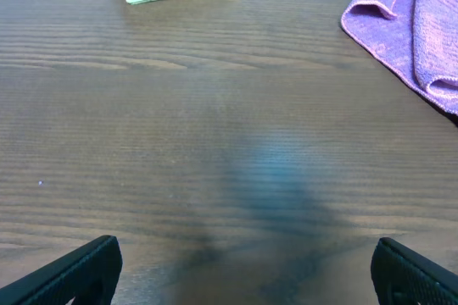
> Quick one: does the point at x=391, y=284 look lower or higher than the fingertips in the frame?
In the frame, the point at x=391, y=284 appears lower than the fingertips.
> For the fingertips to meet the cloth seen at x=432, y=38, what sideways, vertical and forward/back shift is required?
20.8 centimetres right, 5.3 centimetres up and 25.4 centimetres forward, gripper frame.
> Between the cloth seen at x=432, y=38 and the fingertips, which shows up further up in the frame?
In the frame, the cloth seen at x=432, y=38 appears further up.
